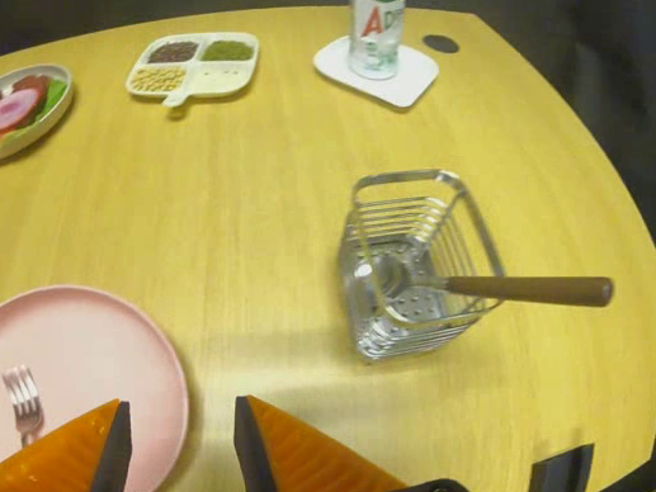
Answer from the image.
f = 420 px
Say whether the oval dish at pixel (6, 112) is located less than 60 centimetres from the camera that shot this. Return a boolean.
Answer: True
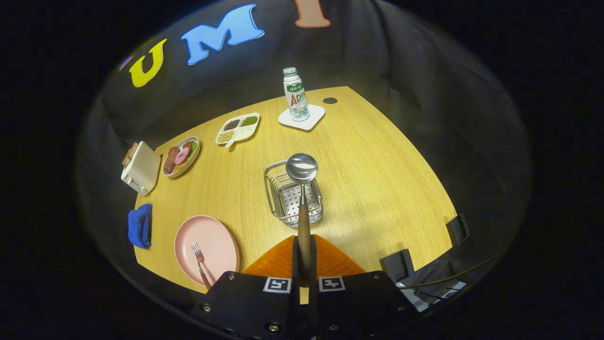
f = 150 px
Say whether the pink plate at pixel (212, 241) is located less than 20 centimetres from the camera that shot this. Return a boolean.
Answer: False
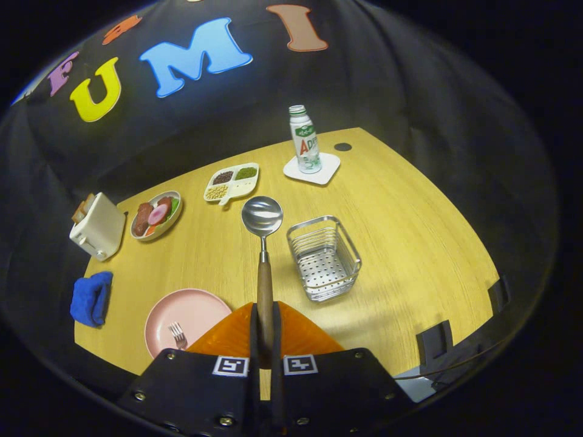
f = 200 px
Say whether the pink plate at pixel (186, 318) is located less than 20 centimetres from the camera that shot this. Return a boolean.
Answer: False
